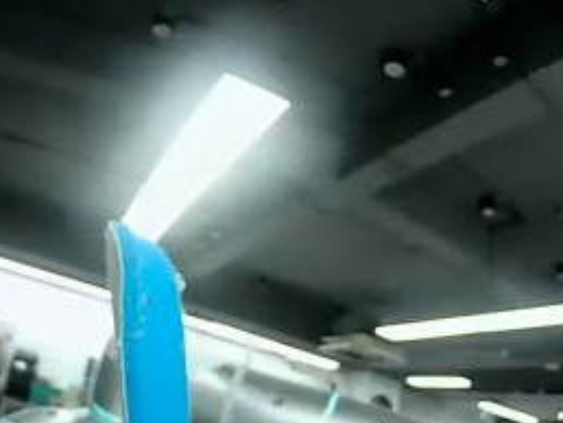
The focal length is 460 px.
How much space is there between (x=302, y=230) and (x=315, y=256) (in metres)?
0.463

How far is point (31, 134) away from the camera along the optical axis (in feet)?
10.718

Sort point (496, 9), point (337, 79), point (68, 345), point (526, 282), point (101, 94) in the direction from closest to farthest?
point (496, 9) → point (337, 79) → point (101, 94) → point (526, 282) → point (68, 345)

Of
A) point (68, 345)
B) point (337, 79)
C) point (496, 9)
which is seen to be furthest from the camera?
point (68, 345)

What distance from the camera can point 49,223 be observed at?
15.012 feet

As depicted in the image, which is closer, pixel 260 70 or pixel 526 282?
pixel 260 70

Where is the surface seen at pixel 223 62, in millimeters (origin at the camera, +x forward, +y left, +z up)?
(2556, 286, 866)

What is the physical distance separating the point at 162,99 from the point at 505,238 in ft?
9.162

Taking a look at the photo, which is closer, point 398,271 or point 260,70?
point 260,70

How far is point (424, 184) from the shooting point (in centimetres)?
323.3

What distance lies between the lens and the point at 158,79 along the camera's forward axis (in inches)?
106.76

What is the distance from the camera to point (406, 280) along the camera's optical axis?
4.267 metres

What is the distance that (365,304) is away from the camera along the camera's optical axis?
4.940 m

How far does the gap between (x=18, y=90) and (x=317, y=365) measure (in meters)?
4.349

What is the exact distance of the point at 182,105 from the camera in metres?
2.897

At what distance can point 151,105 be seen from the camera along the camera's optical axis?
9.591 feet

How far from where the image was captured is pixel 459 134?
220.1cm

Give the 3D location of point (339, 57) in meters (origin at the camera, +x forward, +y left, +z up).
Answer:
(2.400, -0.342, 0.833)

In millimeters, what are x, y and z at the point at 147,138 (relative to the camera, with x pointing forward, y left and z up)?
(3199, 927, 545)

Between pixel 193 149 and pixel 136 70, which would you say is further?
pixel 136 70

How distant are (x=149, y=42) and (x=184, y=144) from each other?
988 millimetres

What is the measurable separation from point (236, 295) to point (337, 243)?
63.31 inches

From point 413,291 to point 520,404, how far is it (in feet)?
10.162
